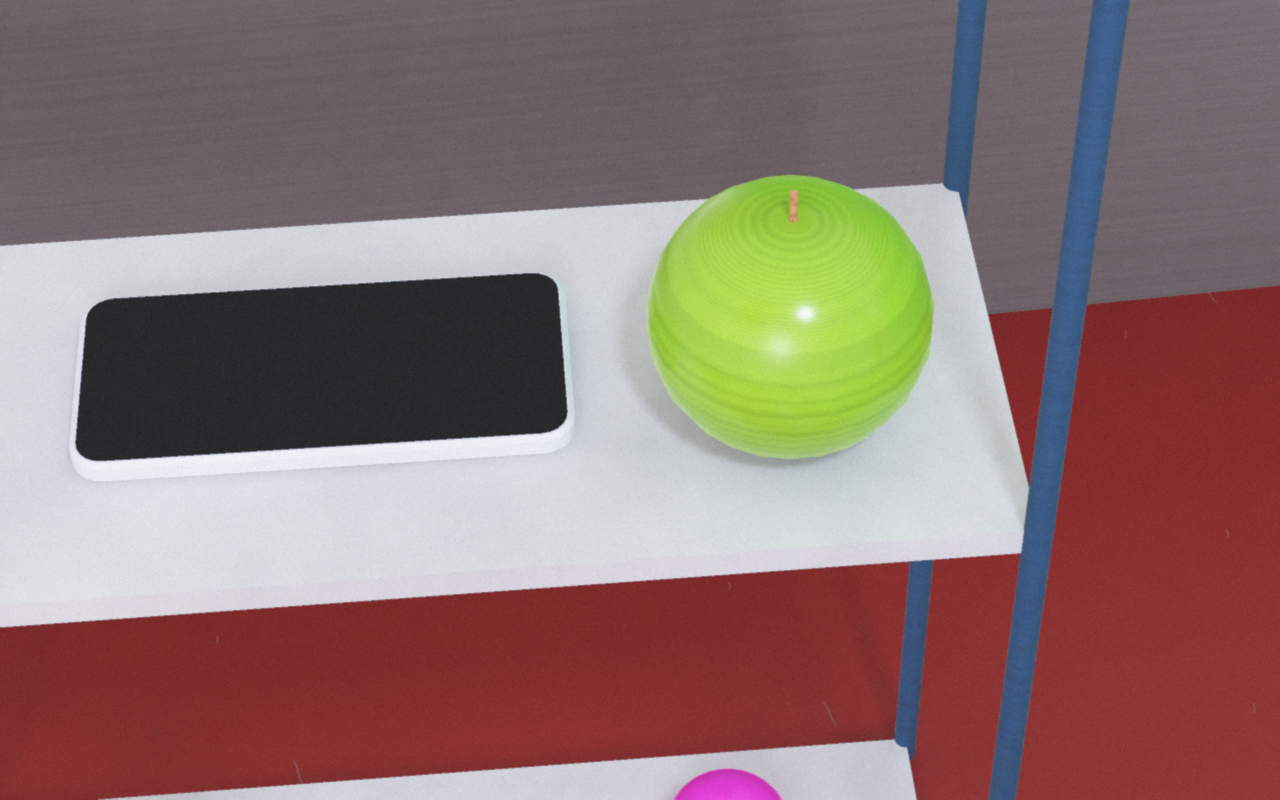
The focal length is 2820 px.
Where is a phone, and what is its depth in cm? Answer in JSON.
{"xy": [322, 376], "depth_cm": 85.5}
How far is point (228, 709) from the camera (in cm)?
117.1
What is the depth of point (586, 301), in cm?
88.7
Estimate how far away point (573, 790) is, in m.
1.128
